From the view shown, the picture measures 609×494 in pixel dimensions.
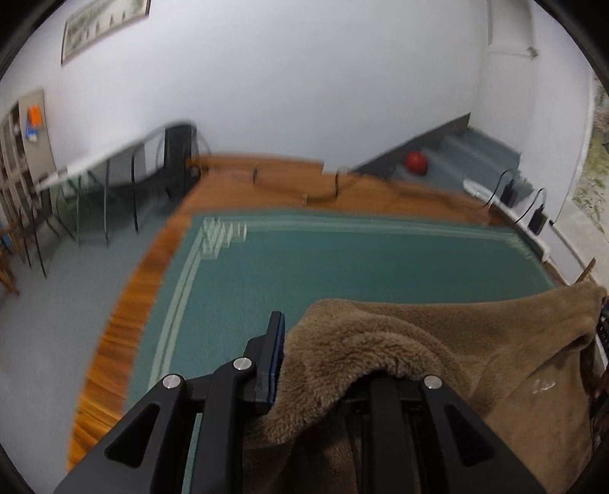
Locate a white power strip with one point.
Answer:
(510, 213)

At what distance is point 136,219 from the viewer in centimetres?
150.2

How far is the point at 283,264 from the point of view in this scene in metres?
0.30

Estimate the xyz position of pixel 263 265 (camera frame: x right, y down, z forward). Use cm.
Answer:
(-4.6, 0.9, 29.2)

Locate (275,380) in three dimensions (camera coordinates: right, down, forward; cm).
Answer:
(-0.9, 4.3, 7.4)

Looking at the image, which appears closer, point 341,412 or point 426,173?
point 341,412

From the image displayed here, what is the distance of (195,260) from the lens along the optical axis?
29.4cm

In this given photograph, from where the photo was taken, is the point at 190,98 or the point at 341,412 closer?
the point at 341,412

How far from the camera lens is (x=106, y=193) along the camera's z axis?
52.45 inches

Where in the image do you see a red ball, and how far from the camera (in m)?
(415,162), 1.593 m

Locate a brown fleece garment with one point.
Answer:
(449,365)

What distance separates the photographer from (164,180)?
136.3 centimetres

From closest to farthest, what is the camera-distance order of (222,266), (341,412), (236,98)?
(341,412) < (222,266) < (236,98)

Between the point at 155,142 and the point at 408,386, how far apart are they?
216.1 cm

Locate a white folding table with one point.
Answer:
(95, 159)

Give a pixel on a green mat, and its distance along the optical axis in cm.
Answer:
[362, 266], 30.0 cm

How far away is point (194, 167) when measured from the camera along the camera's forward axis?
148.5 cm

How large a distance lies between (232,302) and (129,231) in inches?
73.81

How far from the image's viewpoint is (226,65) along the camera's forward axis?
119.0 centimetres

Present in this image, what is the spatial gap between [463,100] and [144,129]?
2.77m

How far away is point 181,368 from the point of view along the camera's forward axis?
0.605 feet

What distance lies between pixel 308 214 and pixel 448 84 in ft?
6.71
